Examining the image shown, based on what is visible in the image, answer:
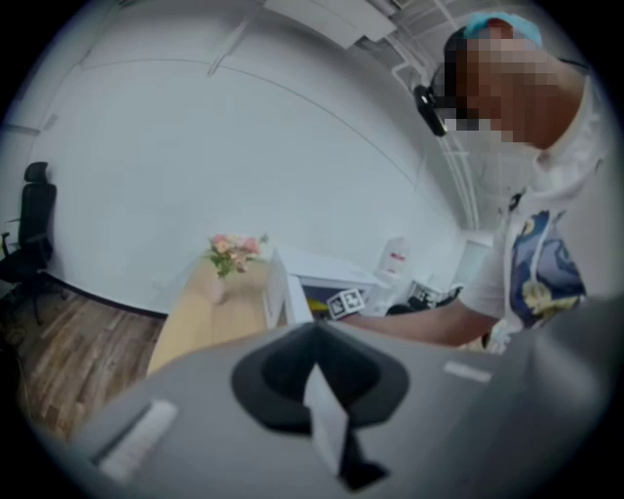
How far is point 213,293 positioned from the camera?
0.48 m

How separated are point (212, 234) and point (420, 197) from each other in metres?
2.80

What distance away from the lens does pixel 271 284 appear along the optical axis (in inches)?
20.40

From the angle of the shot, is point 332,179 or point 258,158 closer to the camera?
point 258,158

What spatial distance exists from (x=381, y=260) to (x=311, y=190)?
1.37 metres

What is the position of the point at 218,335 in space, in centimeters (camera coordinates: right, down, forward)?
(-29.1, 26.9, 37.1)

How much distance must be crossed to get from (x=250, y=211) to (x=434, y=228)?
131.82 inches

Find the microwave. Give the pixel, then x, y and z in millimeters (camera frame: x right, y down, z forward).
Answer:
[326,279], at (39, 89, 426)

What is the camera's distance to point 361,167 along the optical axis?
1343mm

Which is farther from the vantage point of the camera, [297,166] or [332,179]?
[332,179]

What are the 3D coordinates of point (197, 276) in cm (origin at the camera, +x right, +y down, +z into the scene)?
(-55.8, 13.2, 59.8)

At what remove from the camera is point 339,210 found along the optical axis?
137.6 centimetres

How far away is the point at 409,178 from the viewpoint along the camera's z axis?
1754mm

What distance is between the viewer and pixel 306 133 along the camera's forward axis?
1017 mm

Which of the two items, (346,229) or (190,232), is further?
(346,229)

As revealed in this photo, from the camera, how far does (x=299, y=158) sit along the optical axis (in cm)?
106.0

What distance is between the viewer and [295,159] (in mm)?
1048

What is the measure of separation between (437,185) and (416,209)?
0.94 meters
